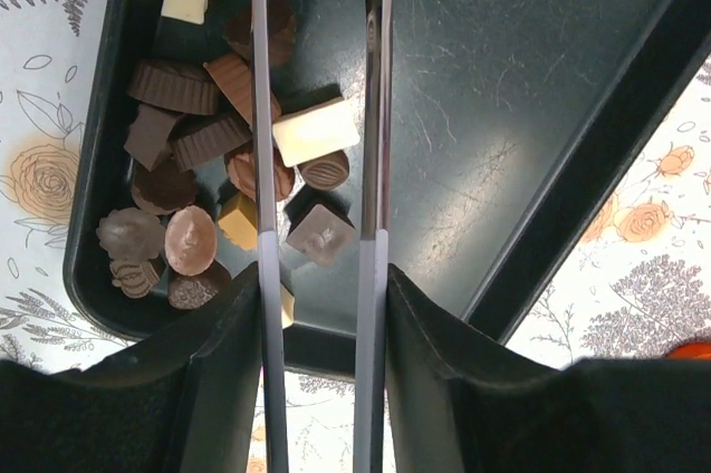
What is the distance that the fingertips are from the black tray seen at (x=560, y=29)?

Estimated at 6.5 inches.

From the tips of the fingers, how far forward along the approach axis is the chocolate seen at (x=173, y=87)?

3.1 inches ahead.

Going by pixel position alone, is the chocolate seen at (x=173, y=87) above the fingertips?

Yes.

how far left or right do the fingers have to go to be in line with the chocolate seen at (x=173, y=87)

Roughly 2.4 inches to the left for the chocolate seen at (x=173, y=87).

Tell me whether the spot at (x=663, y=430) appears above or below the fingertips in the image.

The spot at (x=663, y=430) appears below the fingertips in the image.

